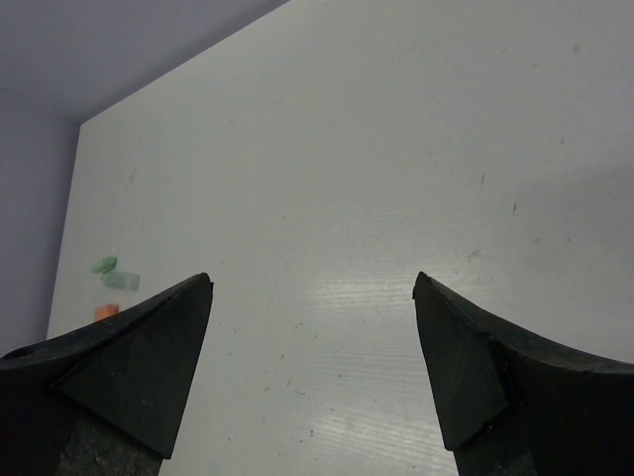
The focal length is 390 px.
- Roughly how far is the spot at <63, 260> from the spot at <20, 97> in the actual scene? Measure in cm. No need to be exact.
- Estimated: 33 cm.
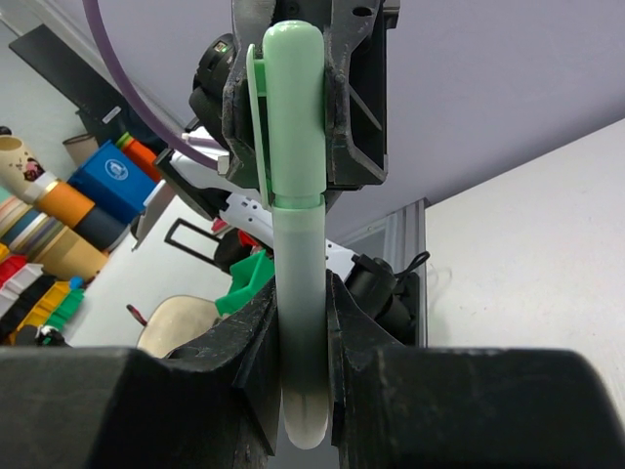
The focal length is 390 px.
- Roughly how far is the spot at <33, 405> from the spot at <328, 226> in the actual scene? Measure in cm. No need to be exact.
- Estimated: 87 cm.
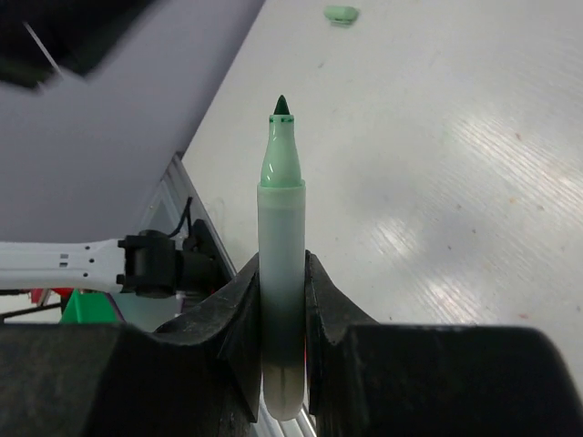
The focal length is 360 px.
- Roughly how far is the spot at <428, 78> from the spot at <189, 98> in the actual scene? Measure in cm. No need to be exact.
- Estimated: 48 cm.
